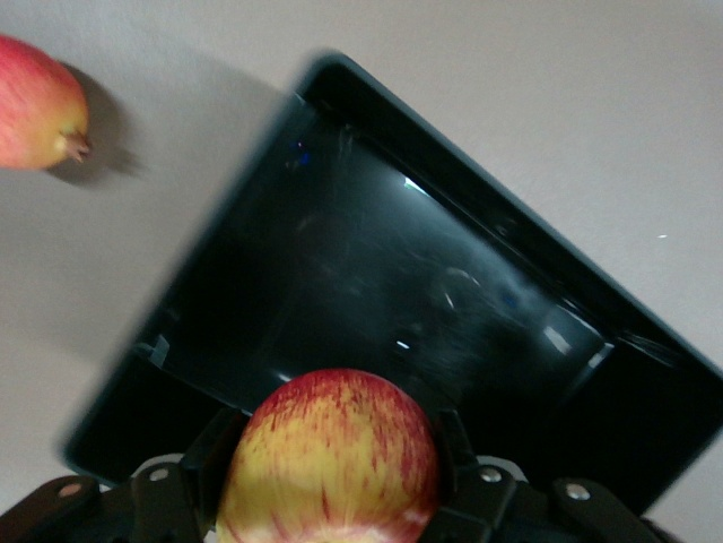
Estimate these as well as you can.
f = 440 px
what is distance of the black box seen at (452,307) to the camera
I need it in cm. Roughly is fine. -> 35 cm from the camera.
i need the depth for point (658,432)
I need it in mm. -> 312 mm.
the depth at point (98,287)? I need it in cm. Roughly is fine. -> The camera is 34 cm from point (98,287).
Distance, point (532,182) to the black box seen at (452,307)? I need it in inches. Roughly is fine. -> 5 in or so.
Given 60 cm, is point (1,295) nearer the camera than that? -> Yes
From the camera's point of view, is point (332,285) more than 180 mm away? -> Yes
